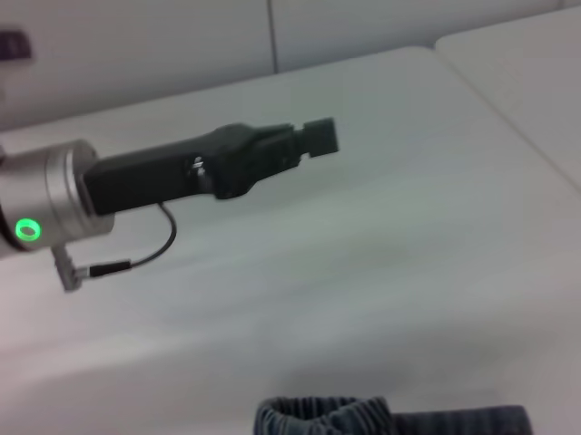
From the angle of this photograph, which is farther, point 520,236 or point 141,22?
point 141,22

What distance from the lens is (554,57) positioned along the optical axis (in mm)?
633

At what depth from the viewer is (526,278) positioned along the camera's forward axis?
0.410 m

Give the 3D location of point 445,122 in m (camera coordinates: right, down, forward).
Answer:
(0.151, -0.098, 0.561)

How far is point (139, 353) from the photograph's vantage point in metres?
0.391

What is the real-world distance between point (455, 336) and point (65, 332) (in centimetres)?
28.1

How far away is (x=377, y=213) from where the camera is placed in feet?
1.557

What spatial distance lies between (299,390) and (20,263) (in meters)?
0.268

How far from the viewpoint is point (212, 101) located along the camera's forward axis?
62.9 centimetres

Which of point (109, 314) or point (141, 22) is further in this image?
point (141, 22)

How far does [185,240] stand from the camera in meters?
0.471

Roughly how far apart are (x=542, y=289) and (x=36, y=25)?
548 millimetres

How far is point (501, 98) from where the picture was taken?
584 mm

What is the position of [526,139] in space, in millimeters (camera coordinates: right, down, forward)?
(220, -76, 530)

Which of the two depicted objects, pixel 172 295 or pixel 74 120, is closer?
pixel 172 295

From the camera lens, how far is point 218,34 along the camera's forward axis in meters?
0.645

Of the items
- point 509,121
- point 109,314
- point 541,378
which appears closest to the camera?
point 541,378

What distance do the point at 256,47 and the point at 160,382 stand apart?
0.438m

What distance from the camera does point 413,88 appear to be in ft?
2.013

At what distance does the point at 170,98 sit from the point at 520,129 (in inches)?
15.07

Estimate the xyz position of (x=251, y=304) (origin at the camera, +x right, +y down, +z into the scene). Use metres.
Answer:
(-0.034, 0.065, 0.414)

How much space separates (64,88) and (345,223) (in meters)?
0.385

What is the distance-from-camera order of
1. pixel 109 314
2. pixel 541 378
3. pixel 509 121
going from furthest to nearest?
pixel 509 121
pixel 109 314
pixel 541 378
